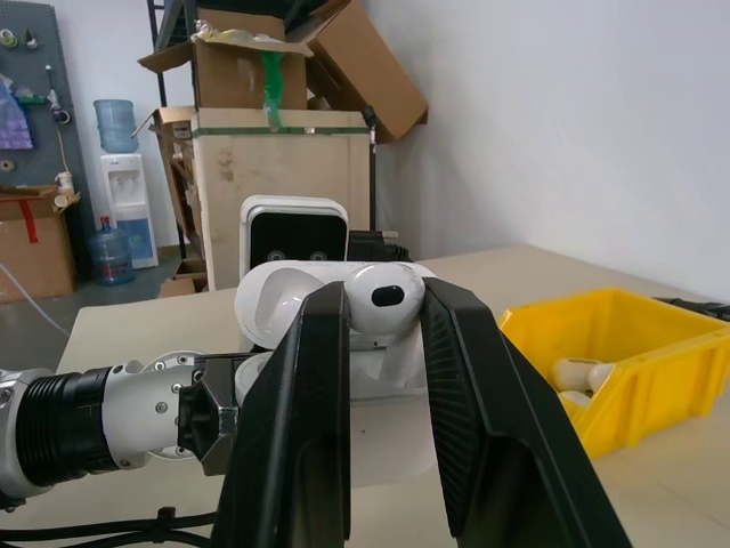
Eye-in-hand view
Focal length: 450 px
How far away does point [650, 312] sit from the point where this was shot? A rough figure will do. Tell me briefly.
The camera is separated from point [650, 312] by 45 centimetres.

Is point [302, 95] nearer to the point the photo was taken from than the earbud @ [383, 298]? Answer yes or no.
No.

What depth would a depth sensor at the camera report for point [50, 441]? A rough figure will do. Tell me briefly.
The distance from the camera to point [50, 441] is 22 centimetres.

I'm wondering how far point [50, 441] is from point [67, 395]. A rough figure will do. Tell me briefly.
From point [67, 395] to point [50, 441] it is 2 centimetres.

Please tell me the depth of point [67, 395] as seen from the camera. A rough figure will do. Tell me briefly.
From the lens, point [67, 395] is about 23 centimetres away.

